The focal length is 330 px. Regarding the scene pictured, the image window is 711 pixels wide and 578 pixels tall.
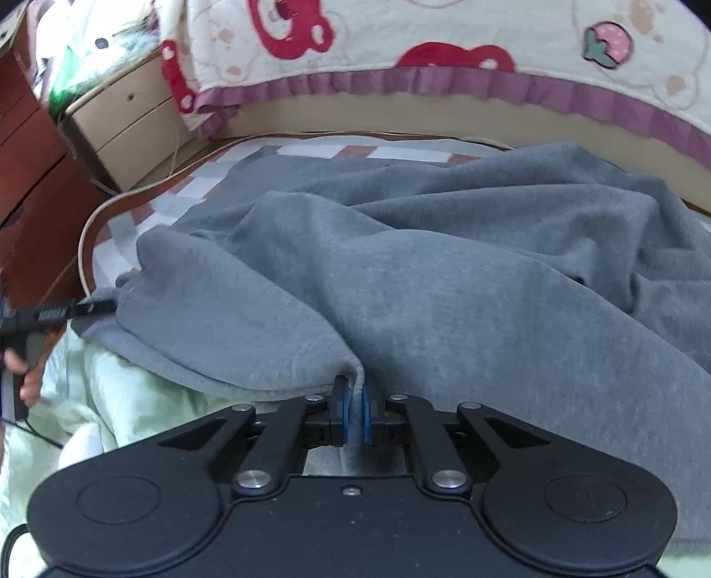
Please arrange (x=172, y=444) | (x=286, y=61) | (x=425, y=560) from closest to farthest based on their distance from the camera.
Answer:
(x=425, y=560) → (x=172, y=444) → (x=286, y=61)

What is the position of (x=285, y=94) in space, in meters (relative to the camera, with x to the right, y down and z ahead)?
(-0.141, -0.440, 0.580)

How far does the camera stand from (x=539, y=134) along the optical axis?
361 mm

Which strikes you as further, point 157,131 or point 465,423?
point 157,131

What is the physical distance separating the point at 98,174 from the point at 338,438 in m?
1.019

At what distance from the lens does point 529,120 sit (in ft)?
1.170

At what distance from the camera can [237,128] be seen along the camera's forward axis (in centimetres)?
76.3

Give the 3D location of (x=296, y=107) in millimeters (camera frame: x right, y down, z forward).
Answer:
(-122, -419, 607)

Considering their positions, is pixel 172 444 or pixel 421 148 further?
pixel 421 148

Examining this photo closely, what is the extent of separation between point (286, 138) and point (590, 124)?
64.7cm

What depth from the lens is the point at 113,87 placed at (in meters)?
0.562

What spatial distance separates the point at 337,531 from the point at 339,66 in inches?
24.50

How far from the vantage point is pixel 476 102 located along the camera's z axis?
15.32 inches

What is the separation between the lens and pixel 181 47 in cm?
55.7

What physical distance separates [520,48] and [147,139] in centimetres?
96.1

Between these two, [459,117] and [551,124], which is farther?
[459,117]

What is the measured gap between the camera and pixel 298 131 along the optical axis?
2.179 feet

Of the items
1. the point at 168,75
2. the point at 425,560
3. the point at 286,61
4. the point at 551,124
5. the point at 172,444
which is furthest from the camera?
the point at 168,75

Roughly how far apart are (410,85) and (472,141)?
5.39 inches

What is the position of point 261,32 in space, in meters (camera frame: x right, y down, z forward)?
(-0.182, -0.541, 0.467)

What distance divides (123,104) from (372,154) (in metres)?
0.755

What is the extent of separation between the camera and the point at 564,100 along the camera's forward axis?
29.6cm

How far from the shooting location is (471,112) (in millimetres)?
408
